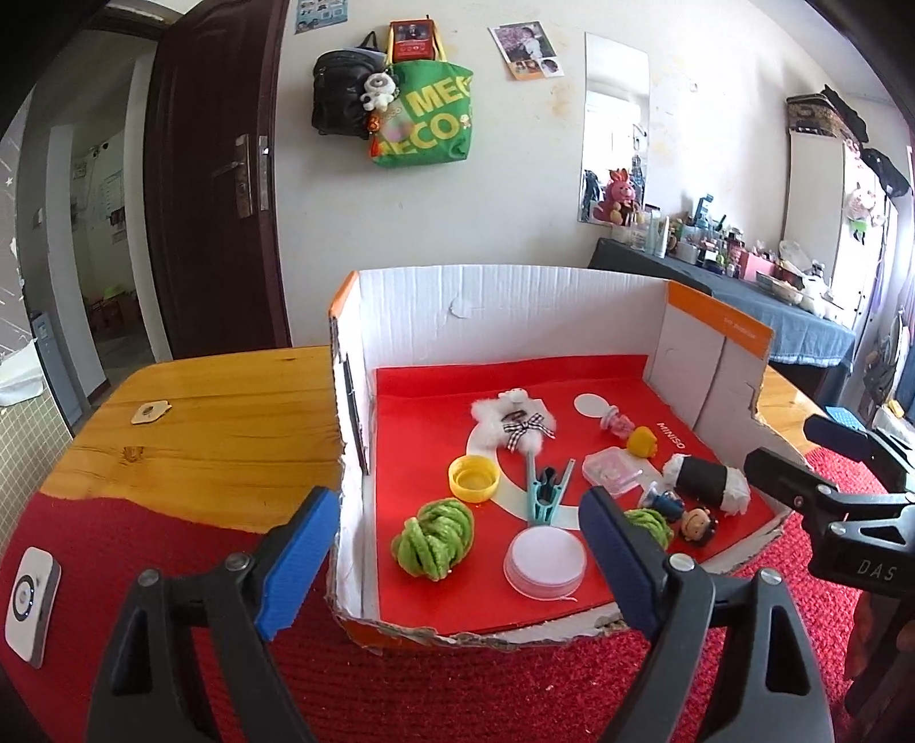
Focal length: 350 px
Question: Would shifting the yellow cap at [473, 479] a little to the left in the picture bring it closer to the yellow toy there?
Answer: no

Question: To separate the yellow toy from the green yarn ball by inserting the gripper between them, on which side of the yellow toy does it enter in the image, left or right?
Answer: left

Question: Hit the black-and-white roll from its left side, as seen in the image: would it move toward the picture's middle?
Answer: no

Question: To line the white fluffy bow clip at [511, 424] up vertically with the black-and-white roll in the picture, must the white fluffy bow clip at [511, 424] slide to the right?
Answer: yes

